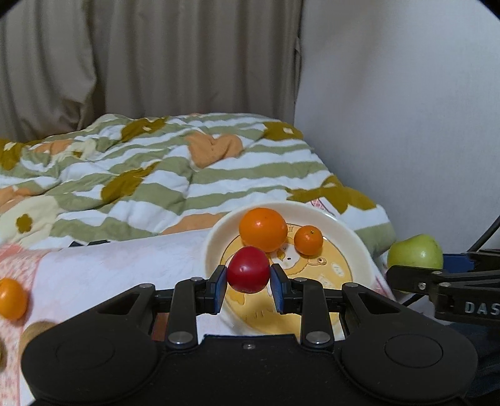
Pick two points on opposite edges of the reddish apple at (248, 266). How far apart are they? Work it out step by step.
Physical span: about 3.2 cm
Opposite edges: (248, 245), (248, 293)
Span in the image = 293 - 245 = 48 px
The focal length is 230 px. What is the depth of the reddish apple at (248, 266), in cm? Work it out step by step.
Distance from the camera = focal length * physical span / span in the image = 230 * 3.2 / 48 = 15.3 cm
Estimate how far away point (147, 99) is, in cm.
111.7
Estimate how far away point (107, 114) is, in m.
1.02
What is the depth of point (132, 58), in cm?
90.0
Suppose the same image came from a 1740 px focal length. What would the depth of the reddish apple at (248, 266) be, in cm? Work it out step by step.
Distance from the camera = focal length * physical span / span in the image = 1740 * 3.2 / 48 = 116.0 cm
